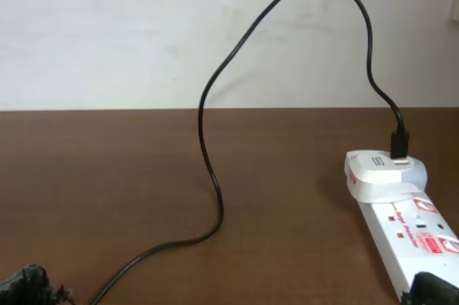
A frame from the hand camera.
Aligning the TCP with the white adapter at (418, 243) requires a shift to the right.
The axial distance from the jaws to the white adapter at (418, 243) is 177 millimeters.
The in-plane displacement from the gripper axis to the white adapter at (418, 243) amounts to 152 millimeters to the right and 126 millimeters down.
